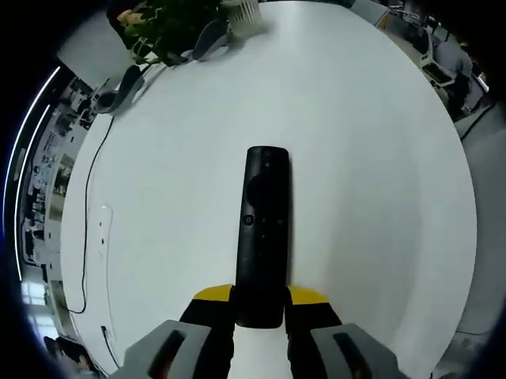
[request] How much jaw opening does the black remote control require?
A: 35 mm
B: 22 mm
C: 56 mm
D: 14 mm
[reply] A: 35 mm
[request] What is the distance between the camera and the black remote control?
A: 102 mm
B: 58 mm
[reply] A: 102 mm
